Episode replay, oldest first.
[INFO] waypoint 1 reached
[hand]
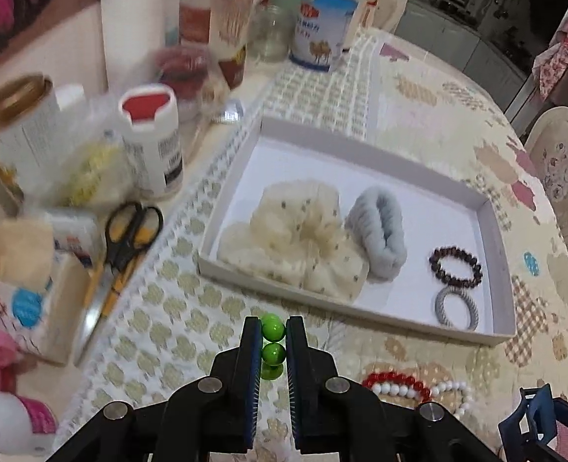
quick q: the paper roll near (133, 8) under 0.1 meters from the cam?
no
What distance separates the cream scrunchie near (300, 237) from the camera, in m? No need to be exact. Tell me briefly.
Close to 0.27 meters.
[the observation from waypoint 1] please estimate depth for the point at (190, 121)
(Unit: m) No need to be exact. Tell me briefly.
The point at (190, 121) sits about 0.34 meters away.
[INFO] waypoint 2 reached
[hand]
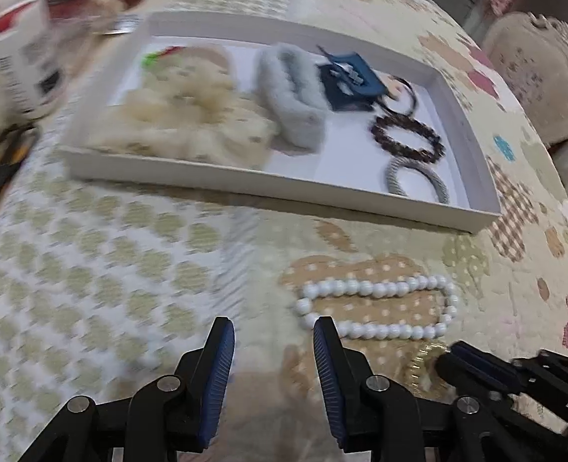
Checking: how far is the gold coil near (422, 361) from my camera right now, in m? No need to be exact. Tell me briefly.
Somewhere near 0.17 meters.
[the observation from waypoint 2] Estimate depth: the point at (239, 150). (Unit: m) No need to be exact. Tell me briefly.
I'd say 0.18 meters.
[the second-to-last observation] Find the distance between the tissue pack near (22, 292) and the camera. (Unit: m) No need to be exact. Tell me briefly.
Depth: 0.17 meters.
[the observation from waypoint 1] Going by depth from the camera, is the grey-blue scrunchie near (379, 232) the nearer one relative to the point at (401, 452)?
no
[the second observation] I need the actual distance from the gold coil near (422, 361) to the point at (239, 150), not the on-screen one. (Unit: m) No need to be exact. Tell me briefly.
roughly 0.18 meters
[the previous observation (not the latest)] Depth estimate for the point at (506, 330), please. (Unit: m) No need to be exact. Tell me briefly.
Its depth is about 0.26 meters.
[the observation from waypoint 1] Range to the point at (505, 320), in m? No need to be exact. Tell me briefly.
I'd say 0.27 meters.
